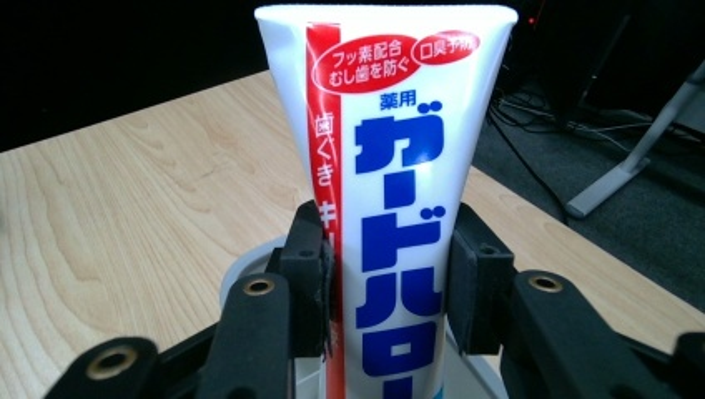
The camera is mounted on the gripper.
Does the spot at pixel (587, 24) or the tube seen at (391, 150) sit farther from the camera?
The spot at pixel (587, 24).
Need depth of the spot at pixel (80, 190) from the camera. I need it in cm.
34.0 centimeters.
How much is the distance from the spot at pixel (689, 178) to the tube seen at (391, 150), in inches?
74.3 inches.
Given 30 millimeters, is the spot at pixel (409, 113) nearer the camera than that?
No.
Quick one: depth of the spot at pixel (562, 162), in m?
1.452 meters.
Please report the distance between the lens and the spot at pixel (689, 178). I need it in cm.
141.6 centimeters.
